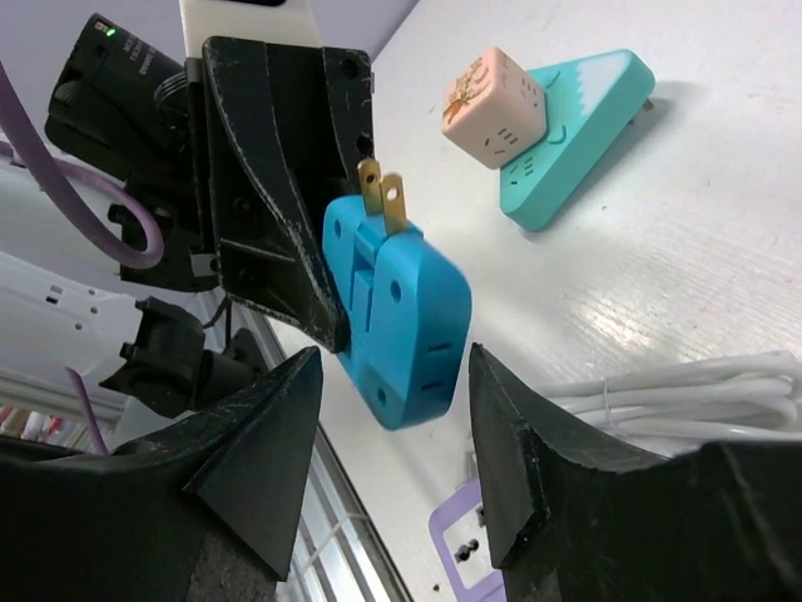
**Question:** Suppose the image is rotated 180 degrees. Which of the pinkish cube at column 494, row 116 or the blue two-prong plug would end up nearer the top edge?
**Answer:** the blue two-prong plug

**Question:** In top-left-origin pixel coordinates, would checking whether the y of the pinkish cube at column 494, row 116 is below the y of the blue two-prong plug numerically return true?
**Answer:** yes

